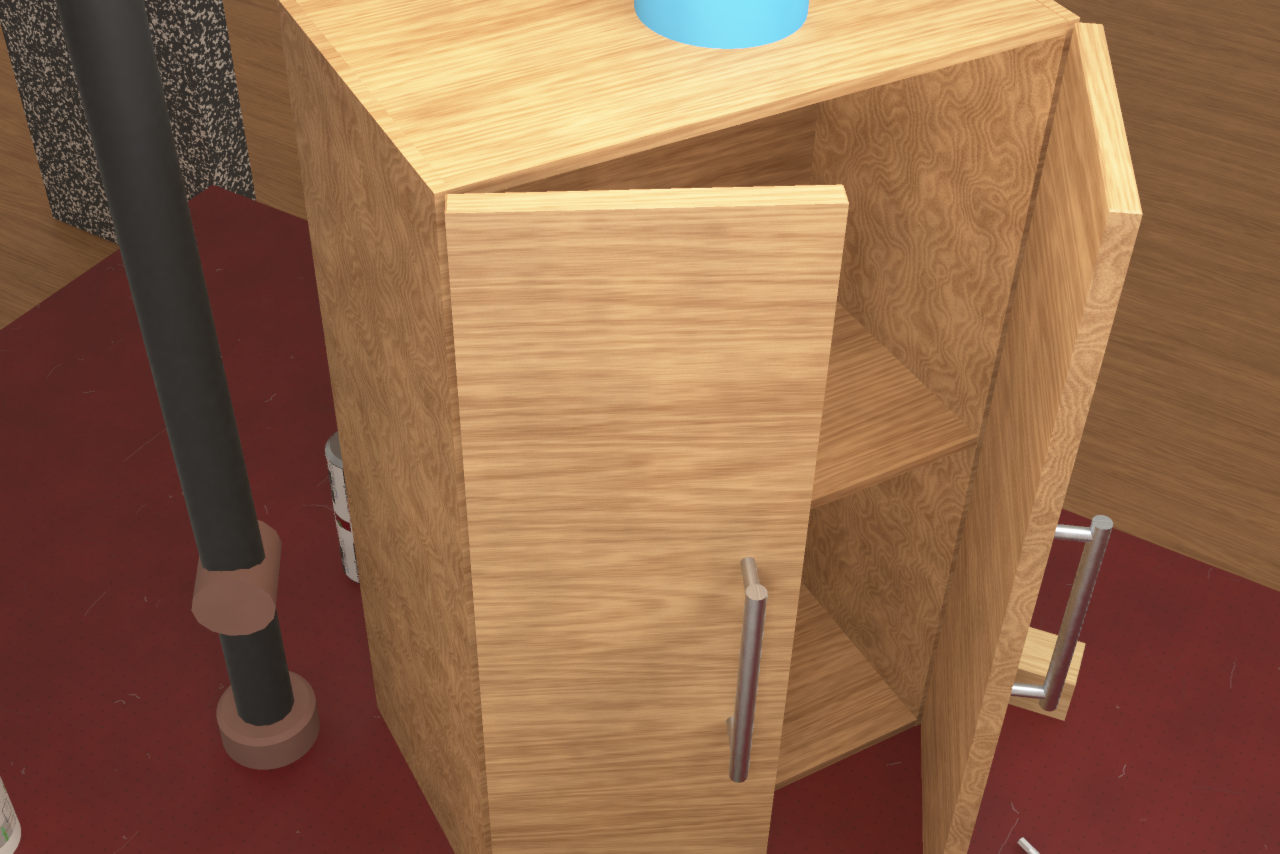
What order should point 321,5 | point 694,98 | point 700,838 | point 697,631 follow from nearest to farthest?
point 694,98
point 321,5
point 697,631
point 700,838

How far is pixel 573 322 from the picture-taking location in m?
0.70

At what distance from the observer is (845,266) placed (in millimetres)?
1062

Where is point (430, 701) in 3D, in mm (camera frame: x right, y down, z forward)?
(-132, 173, 1002)

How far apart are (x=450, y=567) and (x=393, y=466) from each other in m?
0.08

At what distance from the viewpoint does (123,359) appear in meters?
1.48

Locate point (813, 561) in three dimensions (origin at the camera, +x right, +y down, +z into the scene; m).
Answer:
(0.136, 0.105, 1.242)

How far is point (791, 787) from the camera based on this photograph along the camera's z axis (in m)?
1.13

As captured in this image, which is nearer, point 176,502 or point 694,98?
point 694,98

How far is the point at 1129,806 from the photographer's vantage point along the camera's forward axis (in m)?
1.13

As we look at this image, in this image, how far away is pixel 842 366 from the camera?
3.390 feet

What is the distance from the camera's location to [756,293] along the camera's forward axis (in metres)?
0.70

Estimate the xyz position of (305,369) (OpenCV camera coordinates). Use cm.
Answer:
(-31.0, -5.3, 147.1)

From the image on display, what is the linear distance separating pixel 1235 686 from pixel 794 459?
609 mm

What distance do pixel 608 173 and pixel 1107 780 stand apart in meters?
0.57

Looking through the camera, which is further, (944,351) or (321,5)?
(944,351)

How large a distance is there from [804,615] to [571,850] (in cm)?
33.9

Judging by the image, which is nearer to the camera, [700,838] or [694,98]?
[694,98]

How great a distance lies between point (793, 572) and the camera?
82.3 cm

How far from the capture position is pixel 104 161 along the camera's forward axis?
32.10 inches

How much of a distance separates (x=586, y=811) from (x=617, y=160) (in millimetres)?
396

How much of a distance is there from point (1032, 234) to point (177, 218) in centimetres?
46.3

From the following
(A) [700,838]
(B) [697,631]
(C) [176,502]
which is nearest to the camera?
(B) [697,631]
